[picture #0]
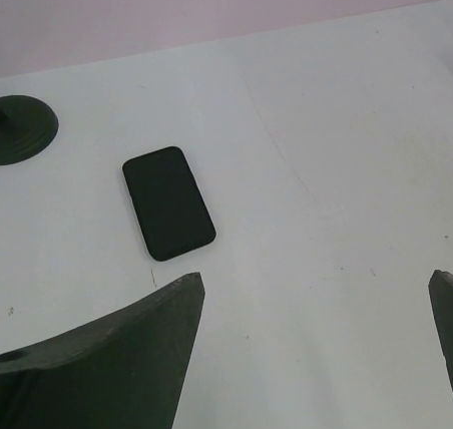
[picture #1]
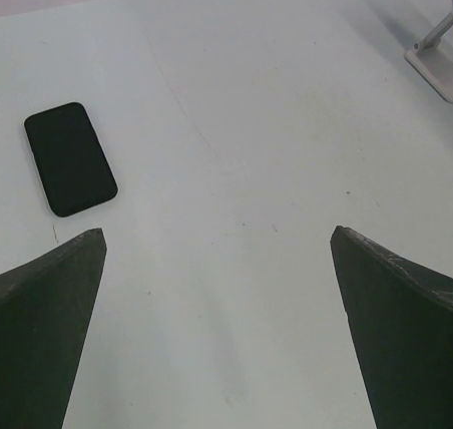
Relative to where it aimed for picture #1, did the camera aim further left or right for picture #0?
left
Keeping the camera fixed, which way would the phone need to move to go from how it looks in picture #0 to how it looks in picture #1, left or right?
left
